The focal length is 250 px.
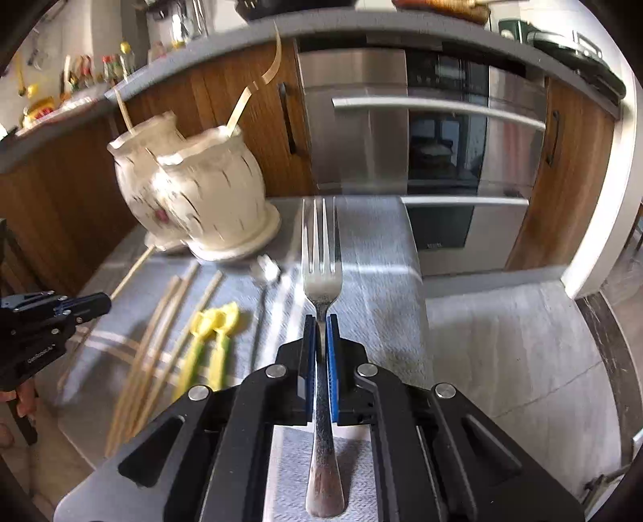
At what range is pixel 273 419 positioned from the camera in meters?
0.06

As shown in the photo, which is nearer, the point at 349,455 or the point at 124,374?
the point at 349,455

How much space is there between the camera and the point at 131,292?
227mm

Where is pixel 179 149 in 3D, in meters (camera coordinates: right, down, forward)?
(-0.134, -0.109, 0.194)

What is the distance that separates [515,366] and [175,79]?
115.3 cm

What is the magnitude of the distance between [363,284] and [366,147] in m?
0.37

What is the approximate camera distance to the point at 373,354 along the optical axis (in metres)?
0.15

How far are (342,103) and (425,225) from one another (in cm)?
35.9

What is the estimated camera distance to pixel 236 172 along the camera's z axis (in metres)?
0.18

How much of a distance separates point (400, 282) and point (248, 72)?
456 mm

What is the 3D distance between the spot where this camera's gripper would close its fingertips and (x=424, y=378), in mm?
73

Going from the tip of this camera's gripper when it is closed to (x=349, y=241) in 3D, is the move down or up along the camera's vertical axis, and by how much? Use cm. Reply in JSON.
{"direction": "up", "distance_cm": 5.8}

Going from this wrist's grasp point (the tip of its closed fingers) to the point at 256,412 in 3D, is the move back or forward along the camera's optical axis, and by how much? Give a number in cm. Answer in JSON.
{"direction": "back", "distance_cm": 7.1}

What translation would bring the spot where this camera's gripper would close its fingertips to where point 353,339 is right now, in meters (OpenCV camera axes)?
(0.022, 0.015, 0.031)

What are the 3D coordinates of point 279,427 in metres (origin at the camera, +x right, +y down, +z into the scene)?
(-0.023, 0.096, 0.120)

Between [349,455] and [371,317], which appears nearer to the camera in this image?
[349,455]

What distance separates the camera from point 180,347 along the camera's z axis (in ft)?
0.55

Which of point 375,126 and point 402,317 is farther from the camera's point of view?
point 375,126

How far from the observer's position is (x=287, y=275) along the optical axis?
0.707 ft

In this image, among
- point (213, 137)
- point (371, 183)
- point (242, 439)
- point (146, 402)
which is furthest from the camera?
point (371, 183)

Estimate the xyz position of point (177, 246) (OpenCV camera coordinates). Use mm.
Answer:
(-155, -19, 242)

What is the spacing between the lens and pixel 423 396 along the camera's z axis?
69 millimetres

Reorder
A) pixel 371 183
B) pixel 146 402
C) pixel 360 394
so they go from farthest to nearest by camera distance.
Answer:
pixel 371 183
pixel 146 402
pixel 360 394

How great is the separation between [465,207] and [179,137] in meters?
0.60

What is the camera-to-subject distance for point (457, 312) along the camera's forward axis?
721 mm

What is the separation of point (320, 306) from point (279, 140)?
433mm

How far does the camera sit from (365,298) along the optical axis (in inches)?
7.28
